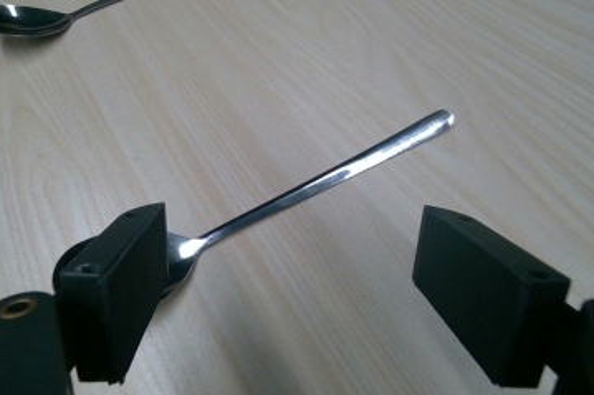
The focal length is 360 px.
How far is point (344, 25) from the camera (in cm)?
20.7
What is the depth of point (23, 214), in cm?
16.2
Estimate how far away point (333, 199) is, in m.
0.158
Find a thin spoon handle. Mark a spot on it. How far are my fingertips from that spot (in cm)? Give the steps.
Where the fingertips would meet: pixel (284, 219), depth ≈ 11.2 cm
Thin spoon handle: pixel (437, 121), depth ≈ 17.3 cm
Forward = object depth − fingertip depth = 17.3 − 11.2 = 6.1 cm
Right of the fingertips ≈ 7.9 cm
Down from the fingertips ≈ -4.4 cm
Distance = √(forward² + right² + down²) = √(6.1² + 7.9² + (-4.4)²) = 10.9 cm
